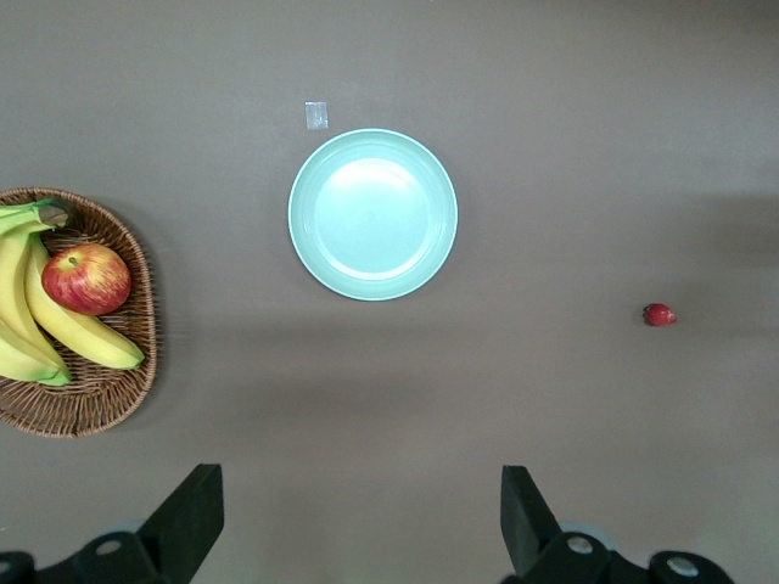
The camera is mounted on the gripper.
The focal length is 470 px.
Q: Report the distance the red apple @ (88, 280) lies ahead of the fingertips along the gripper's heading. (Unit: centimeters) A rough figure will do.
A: ~32 centimeters.
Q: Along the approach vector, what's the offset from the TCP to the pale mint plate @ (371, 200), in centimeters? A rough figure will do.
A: ~41 centimeters.
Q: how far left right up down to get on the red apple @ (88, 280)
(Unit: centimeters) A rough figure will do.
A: 30 centimeters to the left and 5 centimeters up.
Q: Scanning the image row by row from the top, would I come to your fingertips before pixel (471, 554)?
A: Yes.
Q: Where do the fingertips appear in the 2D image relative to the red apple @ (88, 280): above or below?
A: Below.
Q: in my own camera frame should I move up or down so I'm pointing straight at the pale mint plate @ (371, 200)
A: Up.
